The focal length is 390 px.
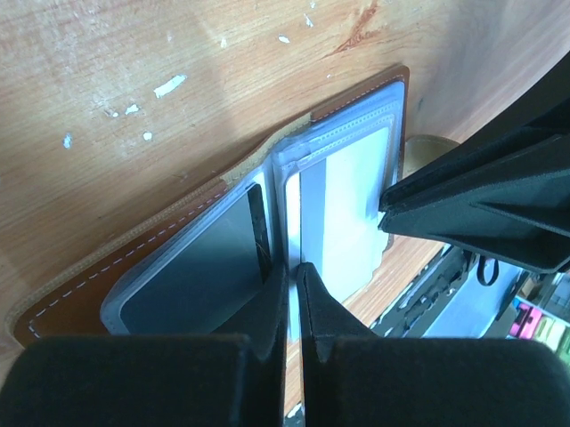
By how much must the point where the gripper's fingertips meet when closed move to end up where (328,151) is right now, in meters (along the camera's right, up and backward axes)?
(0.011, 0.042, 0.013)

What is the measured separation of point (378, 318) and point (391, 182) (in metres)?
0.140

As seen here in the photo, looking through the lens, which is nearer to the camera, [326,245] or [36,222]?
[36,222]

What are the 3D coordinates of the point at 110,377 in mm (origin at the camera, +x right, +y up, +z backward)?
(-14, -13, -32)

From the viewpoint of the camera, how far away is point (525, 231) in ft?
0.541

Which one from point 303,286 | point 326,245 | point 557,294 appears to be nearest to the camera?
point 303,286

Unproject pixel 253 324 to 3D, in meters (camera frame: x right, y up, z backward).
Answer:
(-0.007, -0.024, -0.083)

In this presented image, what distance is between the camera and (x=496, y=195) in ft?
0.479

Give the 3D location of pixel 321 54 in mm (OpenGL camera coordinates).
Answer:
(12, 52, -125)

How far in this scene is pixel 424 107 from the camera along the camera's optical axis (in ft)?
0.624

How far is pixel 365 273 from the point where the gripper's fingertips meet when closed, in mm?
62

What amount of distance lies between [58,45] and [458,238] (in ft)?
0.506

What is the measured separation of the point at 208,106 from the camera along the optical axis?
104mm

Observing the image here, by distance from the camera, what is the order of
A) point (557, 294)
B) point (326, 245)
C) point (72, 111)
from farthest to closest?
point (557, 294) → point (326, 245) → point (72, 111)

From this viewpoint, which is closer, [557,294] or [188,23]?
[188,23]

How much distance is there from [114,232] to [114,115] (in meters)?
0.030

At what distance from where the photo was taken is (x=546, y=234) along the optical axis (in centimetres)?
16.5

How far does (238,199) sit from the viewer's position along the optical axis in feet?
0.397

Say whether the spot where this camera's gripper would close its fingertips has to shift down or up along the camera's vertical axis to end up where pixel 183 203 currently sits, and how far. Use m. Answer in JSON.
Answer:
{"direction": "up", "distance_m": 0.023}

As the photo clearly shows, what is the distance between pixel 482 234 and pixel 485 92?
0.121 m

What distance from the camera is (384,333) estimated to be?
305 mm

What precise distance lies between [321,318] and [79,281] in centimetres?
6.3

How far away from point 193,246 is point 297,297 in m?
0.036

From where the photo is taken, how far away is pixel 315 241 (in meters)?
0.150

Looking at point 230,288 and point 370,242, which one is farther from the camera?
point 370,242

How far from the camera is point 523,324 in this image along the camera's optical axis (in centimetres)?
408.2

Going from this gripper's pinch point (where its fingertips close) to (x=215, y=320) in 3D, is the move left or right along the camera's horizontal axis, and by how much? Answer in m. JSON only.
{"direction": "left", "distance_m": 0.028}
